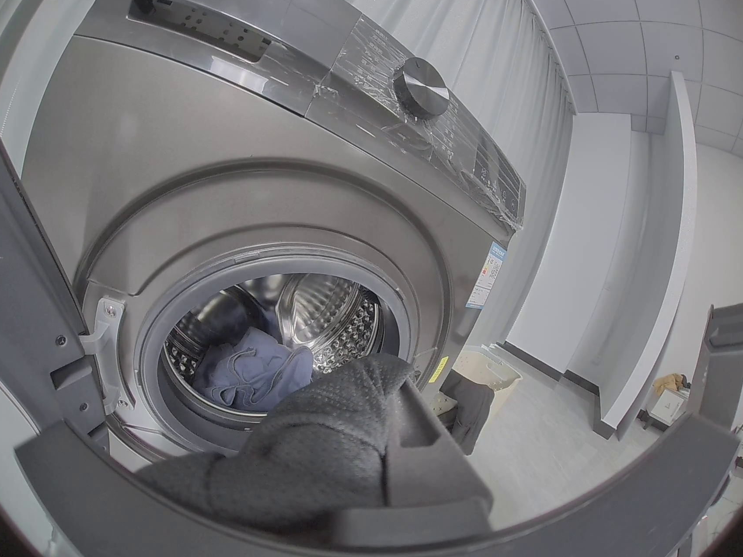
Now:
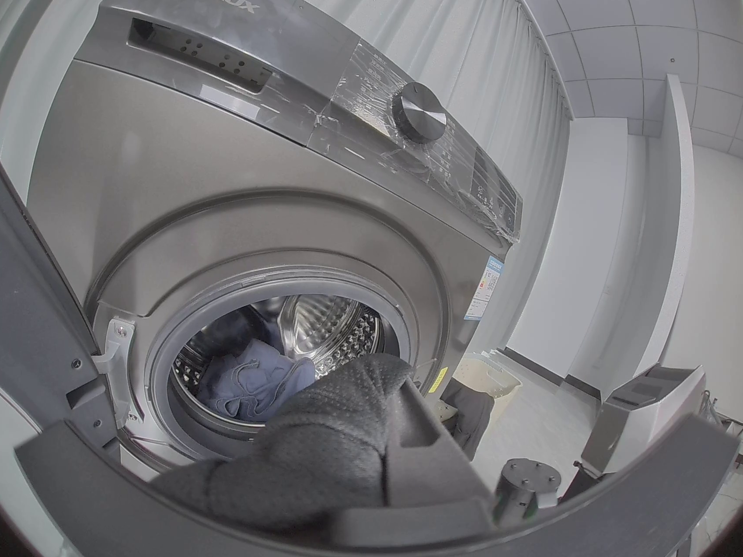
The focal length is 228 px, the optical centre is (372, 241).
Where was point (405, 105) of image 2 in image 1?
[406, 79]
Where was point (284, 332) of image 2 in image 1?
[282, 321]
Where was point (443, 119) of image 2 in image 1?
[445, 95]
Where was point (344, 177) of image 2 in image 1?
[344, 150]
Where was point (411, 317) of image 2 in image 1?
[412, 302]
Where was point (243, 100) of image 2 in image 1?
[241, 70]
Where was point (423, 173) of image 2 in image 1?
[425, 150]
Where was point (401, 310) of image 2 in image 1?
[401, 293]
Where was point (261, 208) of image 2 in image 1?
[257, 180]
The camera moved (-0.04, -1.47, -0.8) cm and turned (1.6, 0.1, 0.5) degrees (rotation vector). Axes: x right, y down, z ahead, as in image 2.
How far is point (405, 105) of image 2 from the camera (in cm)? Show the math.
Match in image 1: (406, 79)
Lens distortion: too large to triangulate
Depth by eye ≈ 17.8 cm
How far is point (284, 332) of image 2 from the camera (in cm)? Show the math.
Match in image 1: (282, 321)
Lens distortion: small
With the camera's turn undone = (282, 321) rotated by (-1.6, -0.1, -0.5) degrees = (281, 329)
Parallax in x = 281 - 284 = -3 px, too small to triangulate
Depth by eye ≈ 49.9 cm
